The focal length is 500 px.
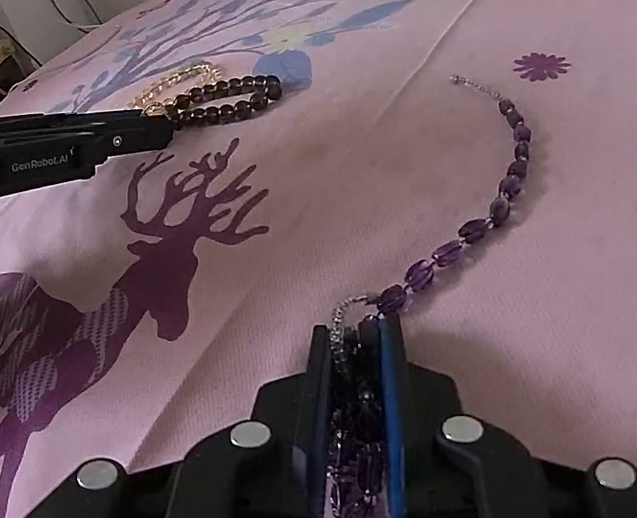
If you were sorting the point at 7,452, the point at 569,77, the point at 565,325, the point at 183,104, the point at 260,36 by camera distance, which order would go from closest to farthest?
the point at 565,325 < the point at 7,452 < the point at 569,77 < the point at 183,104 < the point at 260,36

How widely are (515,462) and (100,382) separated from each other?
0.136 meters

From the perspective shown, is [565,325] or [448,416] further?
[565,325]

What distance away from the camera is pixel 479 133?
0.556ft

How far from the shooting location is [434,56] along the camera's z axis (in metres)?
0.222

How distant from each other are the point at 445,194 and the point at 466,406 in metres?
0.073

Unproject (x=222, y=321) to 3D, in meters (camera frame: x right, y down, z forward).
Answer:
(-0.030, 0.020, 0.153)

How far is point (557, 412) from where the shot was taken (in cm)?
9.7

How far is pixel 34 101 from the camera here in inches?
18.45

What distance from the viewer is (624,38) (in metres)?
0.182

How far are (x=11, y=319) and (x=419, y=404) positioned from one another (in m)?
0.201

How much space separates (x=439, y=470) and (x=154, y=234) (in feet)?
0.524

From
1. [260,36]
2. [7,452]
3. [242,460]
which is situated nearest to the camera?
[242,460]

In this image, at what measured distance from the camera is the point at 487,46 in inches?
8.39

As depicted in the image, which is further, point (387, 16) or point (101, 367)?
point (387, 16)

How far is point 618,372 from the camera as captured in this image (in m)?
0.097

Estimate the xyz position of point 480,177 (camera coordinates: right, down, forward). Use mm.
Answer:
(53, -26, 154)

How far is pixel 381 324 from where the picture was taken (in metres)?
0.115

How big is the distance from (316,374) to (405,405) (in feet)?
0.070

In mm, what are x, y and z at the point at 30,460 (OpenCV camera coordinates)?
(-102, 72, 142)

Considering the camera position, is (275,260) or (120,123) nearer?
(275,260)

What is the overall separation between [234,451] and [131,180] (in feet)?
0.643

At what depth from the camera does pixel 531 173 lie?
147mm
